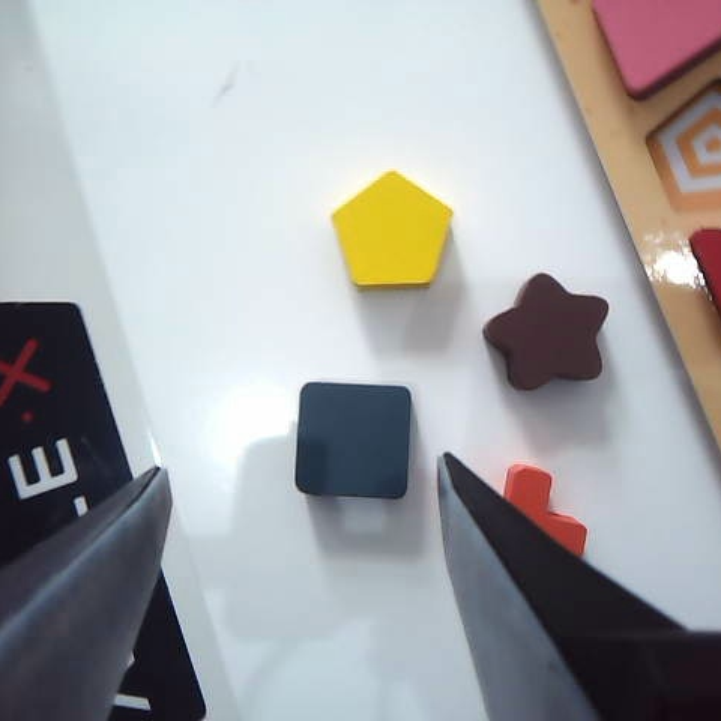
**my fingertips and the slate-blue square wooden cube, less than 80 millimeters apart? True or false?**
True.

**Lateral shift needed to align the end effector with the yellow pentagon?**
23 millimeters to the right.

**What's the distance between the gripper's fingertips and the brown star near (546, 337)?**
92 millimeters.

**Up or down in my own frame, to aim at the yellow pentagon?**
Up.

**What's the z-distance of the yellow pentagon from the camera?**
199 millimeters.

